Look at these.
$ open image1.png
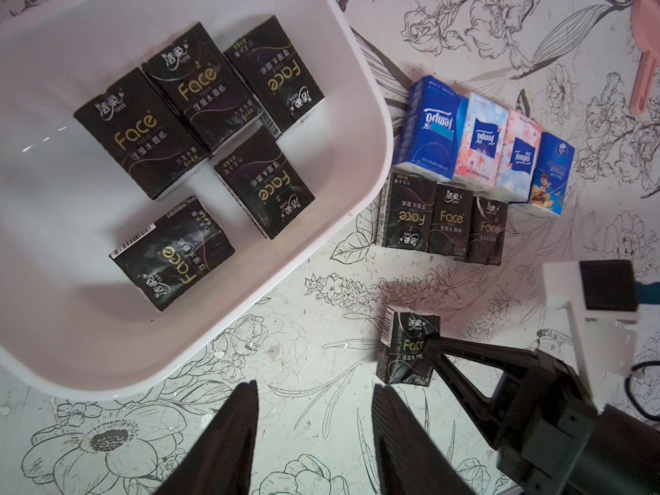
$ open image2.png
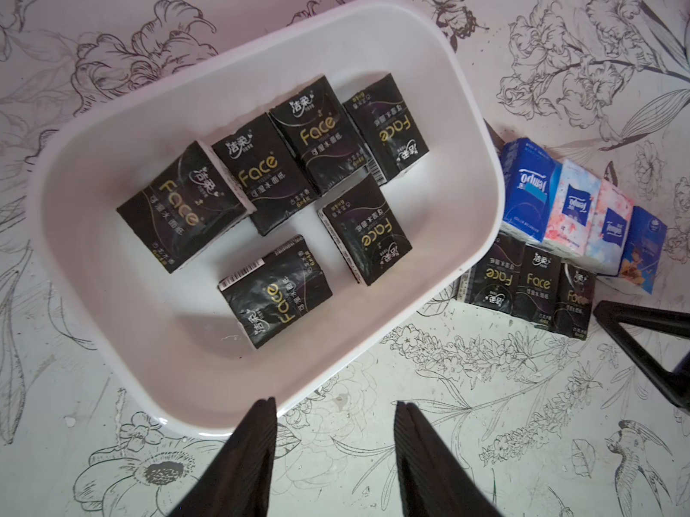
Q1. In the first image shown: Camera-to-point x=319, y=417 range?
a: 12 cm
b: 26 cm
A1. b

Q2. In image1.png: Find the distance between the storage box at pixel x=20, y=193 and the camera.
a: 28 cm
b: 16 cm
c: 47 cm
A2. b

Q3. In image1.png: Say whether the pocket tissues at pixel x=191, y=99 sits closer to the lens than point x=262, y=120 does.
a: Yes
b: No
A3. a

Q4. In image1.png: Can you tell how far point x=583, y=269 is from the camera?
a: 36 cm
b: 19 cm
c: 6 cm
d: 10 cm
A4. b

